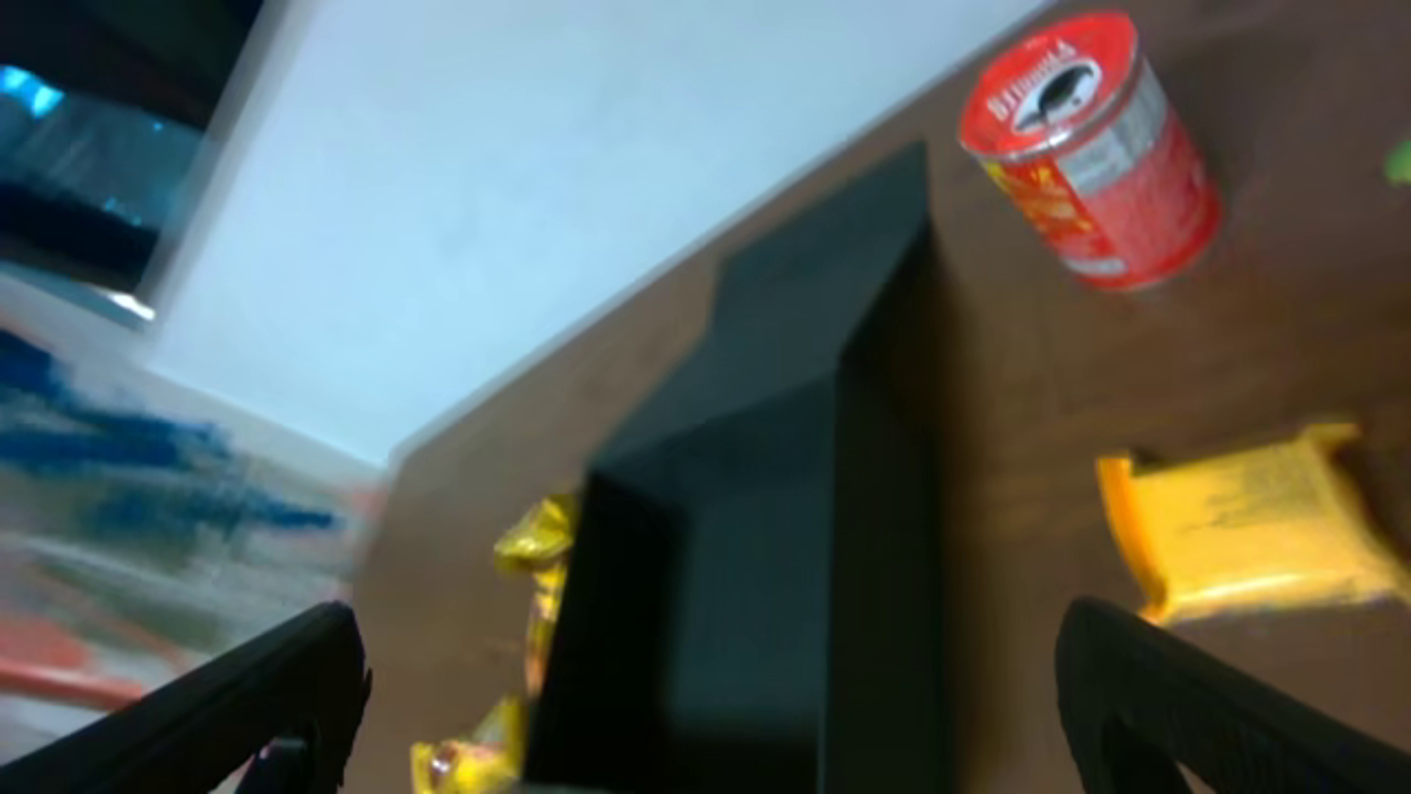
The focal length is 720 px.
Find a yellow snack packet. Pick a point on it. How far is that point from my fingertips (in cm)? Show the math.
Where the fingertips would meet: at (697, 656), depth ≈ 9.5 cm
Yellow snack packet: at (1242, 530), depth ≈ 23.2 cm
Forward = object depth - fingertip depth = 23.2 - 9.5 = 13.7 cm
Right of the fingertips ≈ 17.8 cm
Down from the fingertips ≈ 1.0 cm
Distance = sqrt(forward^2 + right^2 + down^2) = sqrt(13.7^2 + 17.8^2 + 1.0^2) = 22.5 cm
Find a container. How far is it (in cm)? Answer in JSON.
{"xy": [1074, 135], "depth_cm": 26.3}
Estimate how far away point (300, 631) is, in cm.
8.5
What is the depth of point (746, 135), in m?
0.545
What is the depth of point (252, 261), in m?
0.734
